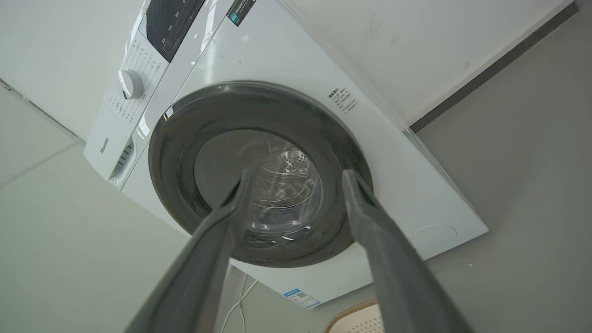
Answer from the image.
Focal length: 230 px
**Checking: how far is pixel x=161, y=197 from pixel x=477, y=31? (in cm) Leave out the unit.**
114.6

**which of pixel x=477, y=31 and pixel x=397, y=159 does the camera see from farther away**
pixel x=477, y=31

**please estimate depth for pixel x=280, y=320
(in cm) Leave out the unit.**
91.5

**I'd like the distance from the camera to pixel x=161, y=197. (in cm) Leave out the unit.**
55.1

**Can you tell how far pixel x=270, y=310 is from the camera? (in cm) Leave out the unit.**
101.1

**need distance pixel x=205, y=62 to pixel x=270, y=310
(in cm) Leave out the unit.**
103.2

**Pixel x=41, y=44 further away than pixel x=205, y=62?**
Yes.

